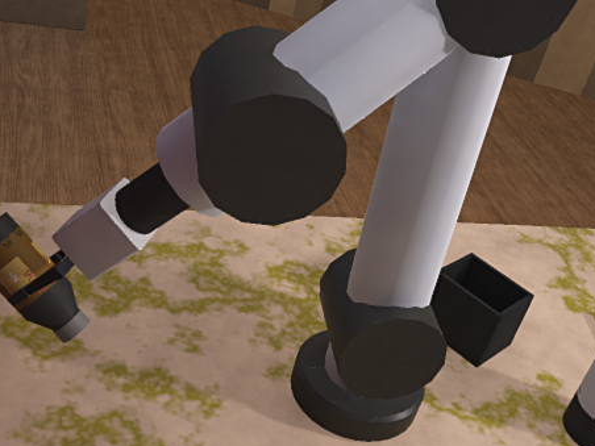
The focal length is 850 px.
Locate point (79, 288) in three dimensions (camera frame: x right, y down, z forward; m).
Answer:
(-0.231, 0.070, 0.913)

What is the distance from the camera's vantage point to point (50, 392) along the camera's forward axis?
2.577 ft

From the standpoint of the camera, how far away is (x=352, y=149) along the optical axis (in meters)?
2.663

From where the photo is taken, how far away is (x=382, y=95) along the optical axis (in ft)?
1.985

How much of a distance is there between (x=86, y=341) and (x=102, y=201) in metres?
0.244

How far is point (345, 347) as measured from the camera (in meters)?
0.754

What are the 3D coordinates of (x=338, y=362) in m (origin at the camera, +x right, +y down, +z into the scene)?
(0.037, 0.126, 0.765)

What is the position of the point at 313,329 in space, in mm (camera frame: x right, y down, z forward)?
(18, 118, 942)

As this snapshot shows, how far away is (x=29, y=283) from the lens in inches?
27.95

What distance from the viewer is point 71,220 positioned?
67.8 centimetres

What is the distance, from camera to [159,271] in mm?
967

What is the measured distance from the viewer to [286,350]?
904 millimetres

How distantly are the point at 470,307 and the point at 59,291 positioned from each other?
445mm

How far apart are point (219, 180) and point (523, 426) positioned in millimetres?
489

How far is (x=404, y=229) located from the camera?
28.06 inches
